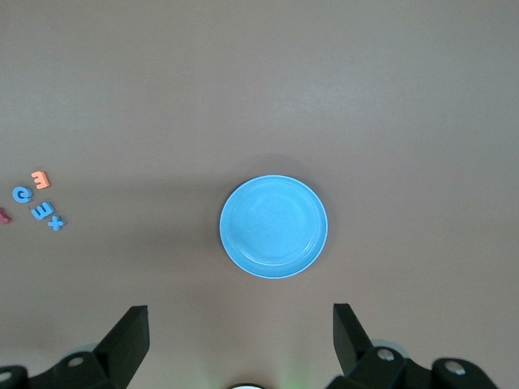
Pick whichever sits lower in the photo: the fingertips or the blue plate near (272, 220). The fingertips
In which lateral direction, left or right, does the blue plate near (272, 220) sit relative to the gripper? Right
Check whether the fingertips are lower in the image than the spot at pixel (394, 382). No
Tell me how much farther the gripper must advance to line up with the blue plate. 428mm
